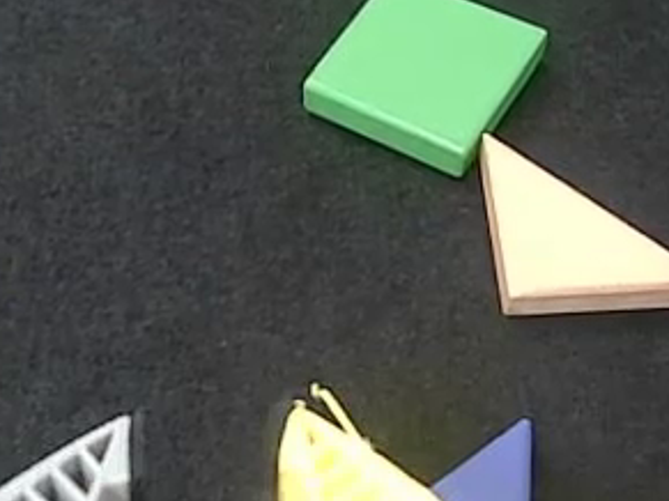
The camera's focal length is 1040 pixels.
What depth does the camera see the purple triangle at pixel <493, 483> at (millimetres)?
~161 mm.
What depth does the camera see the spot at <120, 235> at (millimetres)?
~196 mm.
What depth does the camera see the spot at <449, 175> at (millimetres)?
~203 mm.
